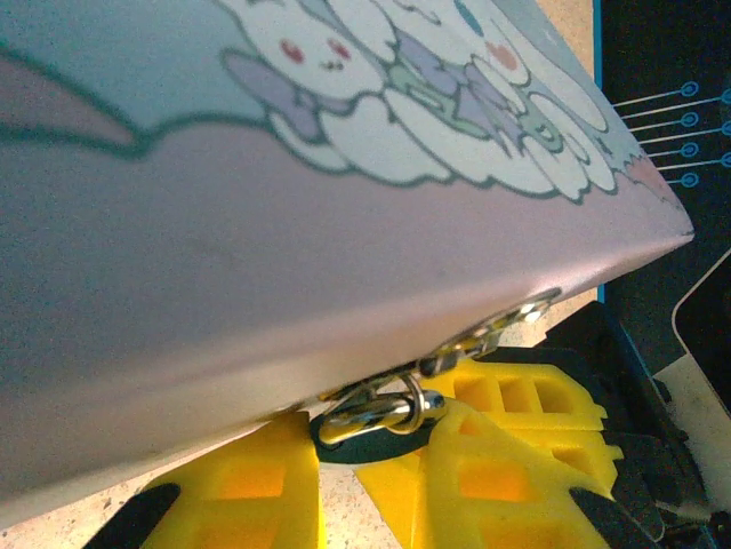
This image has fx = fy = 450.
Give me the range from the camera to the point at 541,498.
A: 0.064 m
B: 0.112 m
A
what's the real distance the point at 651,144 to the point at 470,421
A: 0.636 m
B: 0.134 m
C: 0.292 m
A
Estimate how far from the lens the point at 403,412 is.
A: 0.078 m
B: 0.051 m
A
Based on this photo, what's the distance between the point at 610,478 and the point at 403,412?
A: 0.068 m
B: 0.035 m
A
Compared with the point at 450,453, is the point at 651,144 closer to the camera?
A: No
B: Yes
A
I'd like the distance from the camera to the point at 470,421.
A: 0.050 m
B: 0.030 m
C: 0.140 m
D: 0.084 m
D
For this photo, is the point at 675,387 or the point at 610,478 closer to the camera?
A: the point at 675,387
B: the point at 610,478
B
